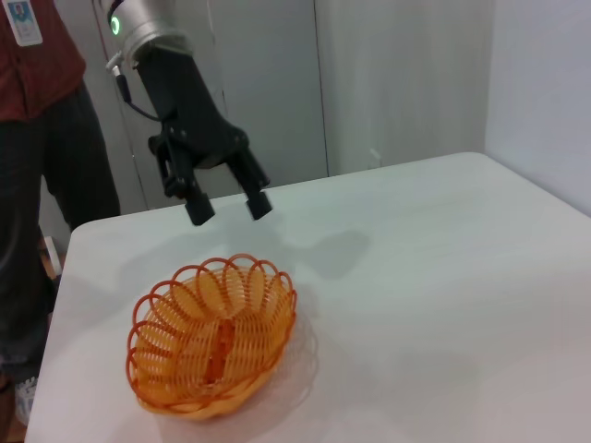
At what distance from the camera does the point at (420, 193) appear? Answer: Somewhere near 76.1 cm.
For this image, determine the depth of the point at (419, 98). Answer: About 138.9 cm from the camera.
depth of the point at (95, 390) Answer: It's roughly 47.2 cm from the lens.
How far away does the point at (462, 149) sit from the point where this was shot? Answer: Its depth is about 124.9 cm.
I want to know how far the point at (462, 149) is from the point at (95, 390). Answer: Approximately 98.9 cm.
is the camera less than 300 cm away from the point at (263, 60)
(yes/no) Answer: yes
